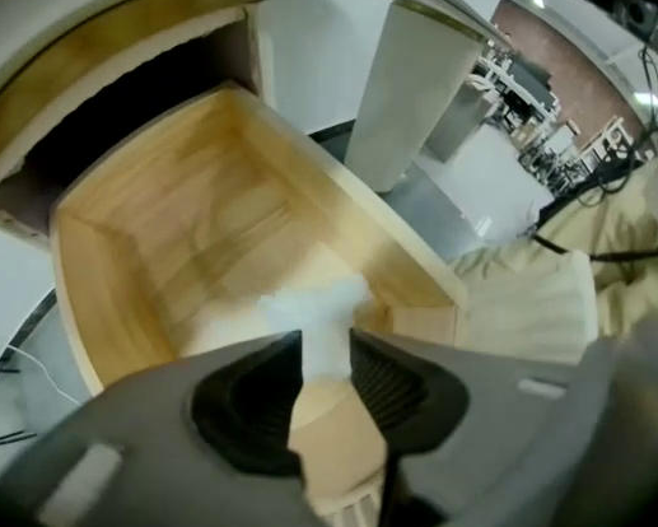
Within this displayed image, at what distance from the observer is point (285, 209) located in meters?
0.193

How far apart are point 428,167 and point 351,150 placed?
104.6 centimetres

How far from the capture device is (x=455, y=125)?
3.849 feet

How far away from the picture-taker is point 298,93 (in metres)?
0.579

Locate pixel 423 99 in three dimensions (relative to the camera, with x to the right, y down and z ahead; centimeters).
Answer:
(28.9, -47.1, 41.4)

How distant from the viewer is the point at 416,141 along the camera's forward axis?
1.927ft

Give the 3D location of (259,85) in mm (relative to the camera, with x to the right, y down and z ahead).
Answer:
(-62, -157, 121)

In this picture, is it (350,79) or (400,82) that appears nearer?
(400,82)

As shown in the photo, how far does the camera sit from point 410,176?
0.957 meters

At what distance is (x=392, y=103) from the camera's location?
18.15 inches

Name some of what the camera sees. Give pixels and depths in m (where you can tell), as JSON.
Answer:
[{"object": "wooden desk drawer", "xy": [134, 232]}, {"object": "white desk leg", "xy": [414, 80], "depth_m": 0.364}]

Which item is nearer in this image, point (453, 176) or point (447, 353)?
point (447, 353)

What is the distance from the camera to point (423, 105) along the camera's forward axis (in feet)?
1.413

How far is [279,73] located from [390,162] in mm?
547

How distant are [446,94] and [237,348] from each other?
0.725 m

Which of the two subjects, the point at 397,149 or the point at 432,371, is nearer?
the point at 432,371

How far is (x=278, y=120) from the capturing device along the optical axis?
0.121 m

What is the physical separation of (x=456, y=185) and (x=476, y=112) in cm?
60.7
